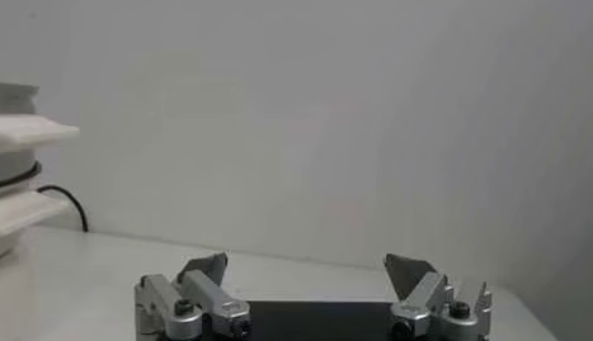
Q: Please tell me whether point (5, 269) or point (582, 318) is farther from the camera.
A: point (582, 318)
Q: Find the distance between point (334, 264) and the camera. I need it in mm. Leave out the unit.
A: 608
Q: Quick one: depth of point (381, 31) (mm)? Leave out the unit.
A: 550
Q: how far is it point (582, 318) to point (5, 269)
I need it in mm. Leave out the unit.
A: 690
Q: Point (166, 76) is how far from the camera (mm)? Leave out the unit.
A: 597
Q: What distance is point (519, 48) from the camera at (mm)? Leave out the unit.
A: 533
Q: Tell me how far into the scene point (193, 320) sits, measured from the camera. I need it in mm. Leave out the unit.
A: 140
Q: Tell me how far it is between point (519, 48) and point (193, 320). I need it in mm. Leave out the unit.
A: 548
